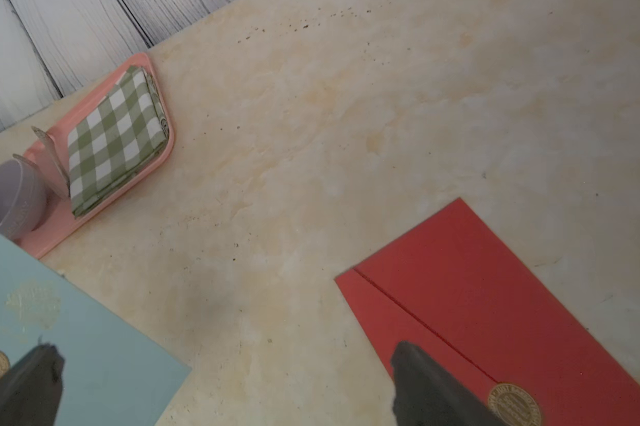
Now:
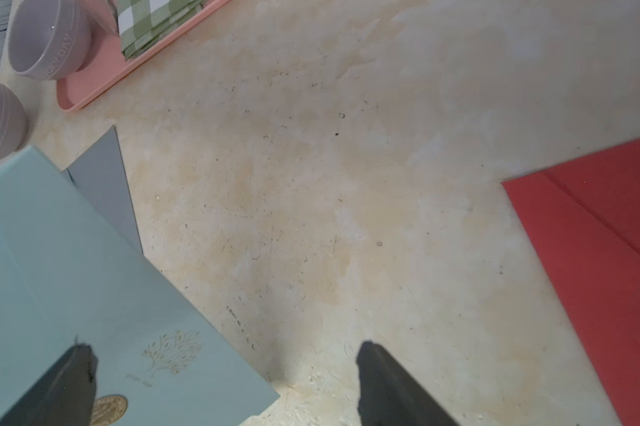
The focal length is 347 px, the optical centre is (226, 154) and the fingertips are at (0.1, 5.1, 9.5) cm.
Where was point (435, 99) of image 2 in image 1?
[290, 226]
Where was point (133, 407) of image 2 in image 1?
out of view
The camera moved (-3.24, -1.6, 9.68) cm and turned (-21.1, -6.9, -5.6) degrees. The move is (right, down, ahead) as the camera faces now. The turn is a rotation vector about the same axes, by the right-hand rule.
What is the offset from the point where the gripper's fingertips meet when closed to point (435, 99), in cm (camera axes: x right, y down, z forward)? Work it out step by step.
Match in image 1: (290, 226)
Lens distortion: small
Without the rotation = (290, 226) rotated by (21.1, 6.9, 5.6) degrees = (333, 105)
Disparity in x = 333 - 435 = -102 px
Pixels from centre = 333 - 226 = 107 px
Depth = (focal length · move right - pixels from centre · move ahead) / disparity = (347 · (-3.24) - 107 · 9.68) / (-102) = (-1124.28 - 1035.76) / (-102) = -2160.04 / (-102) = 21.2 cm
Right of the camera ≈ 12.8 cm
Down from the camera ≈ -3.2 cm
Offset = (right, down, depth) - fingertips = (12.8, -3.2, 21.2) - (0.1, 5.1, 9.5) = (12.7, -8.3, 11.7) cm
Between the fingers? no
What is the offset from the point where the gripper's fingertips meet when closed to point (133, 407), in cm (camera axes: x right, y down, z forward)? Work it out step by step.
Match in image 1: out of view, so can't triangulate
Estimated depth ≈ 15.0 cm
Right of the camera ≈ -4.0 cm
Down from the camera ≈ 10.2 cm
Offset = (right, down, depth) - fingertips = (-4.0, 10.2, 15.0) - (0.1, 5.1, 9.5) = (-4.1, 5.1, 5.5) cm
Between the fingers? no
